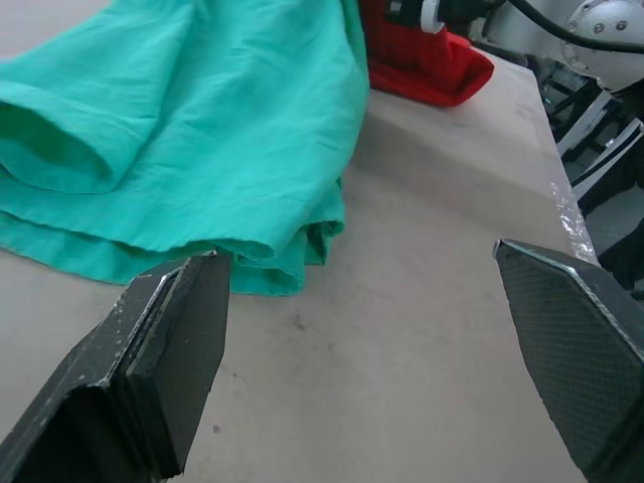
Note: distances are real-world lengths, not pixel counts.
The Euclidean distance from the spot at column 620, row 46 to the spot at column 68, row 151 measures 13 in.
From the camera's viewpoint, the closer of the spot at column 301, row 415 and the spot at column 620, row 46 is the spot at column 301, row 415.
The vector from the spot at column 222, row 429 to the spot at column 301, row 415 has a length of 1 in.
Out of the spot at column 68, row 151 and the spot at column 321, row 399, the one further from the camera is the spot at column 68, row 151.
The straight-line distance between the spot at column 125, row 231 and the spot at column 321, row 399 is 4 in.
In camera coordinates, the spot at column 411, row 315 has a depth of 8 in.
